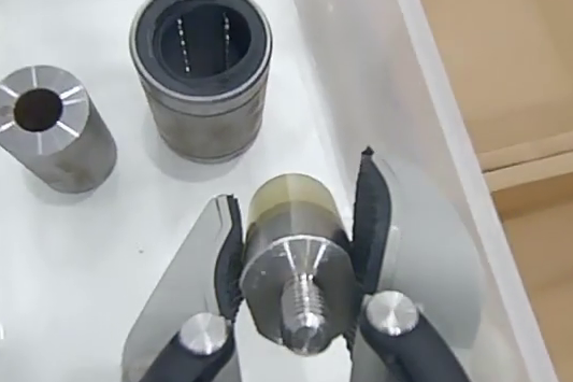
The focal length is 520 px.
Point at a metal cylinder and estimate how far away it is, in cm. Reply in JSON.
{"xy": [198, 43], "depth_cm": 21.2}
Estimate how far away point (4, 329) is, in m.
0.221
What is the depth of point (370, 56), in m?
0.208
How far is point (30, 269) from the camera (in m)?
0.229
